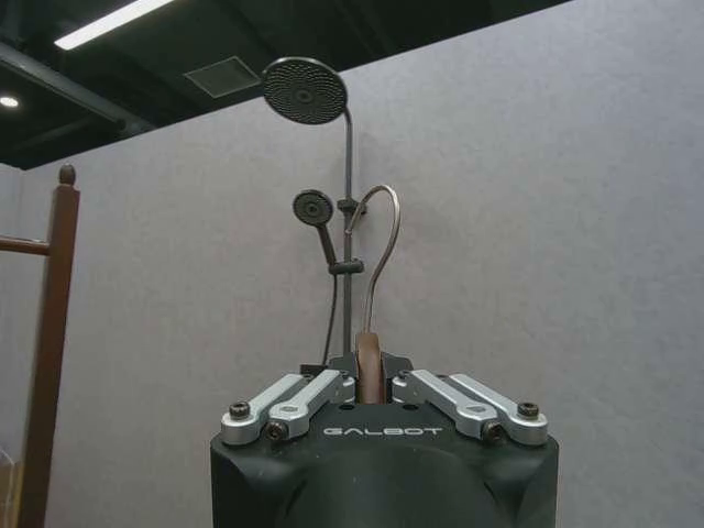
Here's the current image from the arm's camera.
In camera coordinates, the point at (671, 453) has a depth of 0.930 m.
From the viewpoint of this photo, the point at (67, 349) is 1.921 m away.
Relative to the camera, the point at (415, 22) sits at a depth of 3.839 m.
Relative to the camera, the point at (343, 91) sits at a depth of 1.074 m.
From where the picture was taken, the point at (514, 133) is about 1.197 m away.
